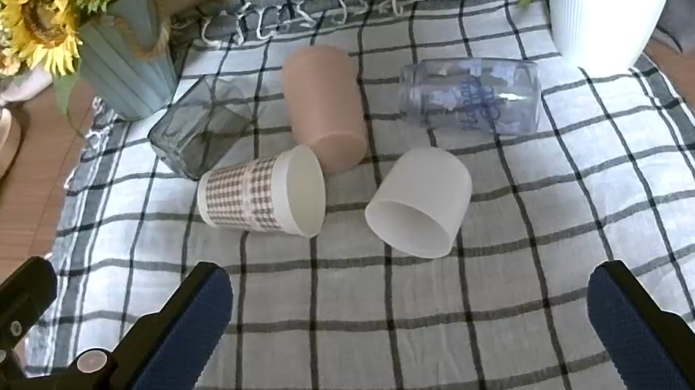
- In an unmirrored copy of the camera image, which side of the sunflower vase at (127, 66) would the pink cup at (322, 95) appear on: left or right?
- Right
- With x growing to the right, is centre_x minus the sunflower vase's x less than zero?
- No
